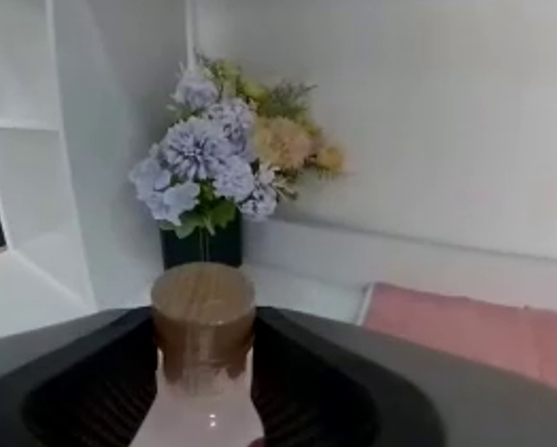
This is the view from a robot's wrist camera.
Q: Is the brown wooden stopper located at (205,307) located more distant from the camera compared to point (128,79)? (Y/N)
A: N.
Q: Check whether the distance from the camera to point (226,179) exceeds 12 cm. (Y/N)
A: Y.
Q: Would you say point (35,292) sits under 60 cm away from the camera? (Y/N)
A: Y.
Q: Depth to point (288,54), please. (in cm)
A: 38.5 cm.
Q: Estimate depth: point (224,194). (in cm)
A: 30.0 cm.
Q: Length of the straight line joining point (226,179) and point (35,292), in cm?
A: 35.1 cm.
